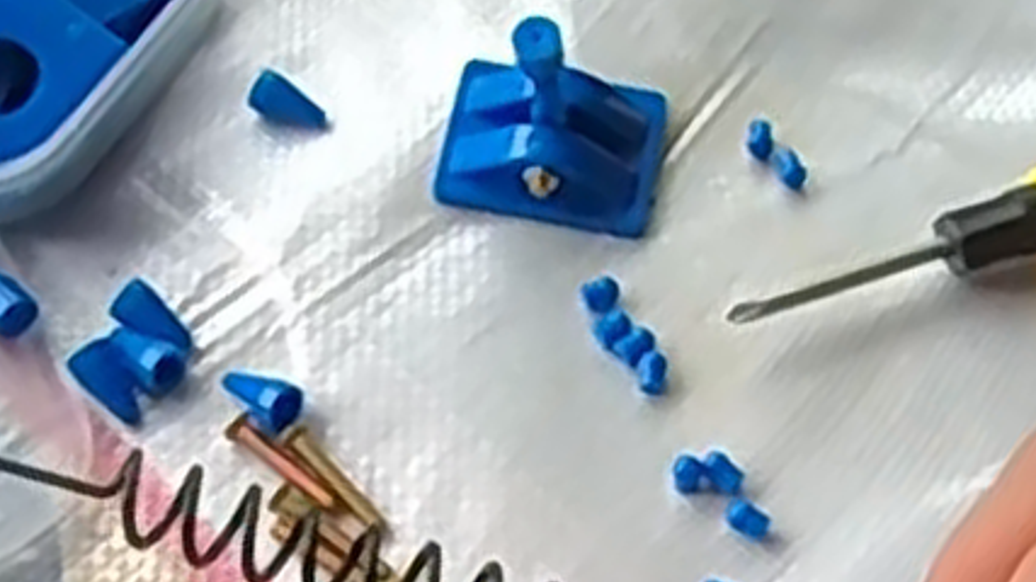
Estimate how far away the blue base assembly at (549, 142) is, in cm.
35.8
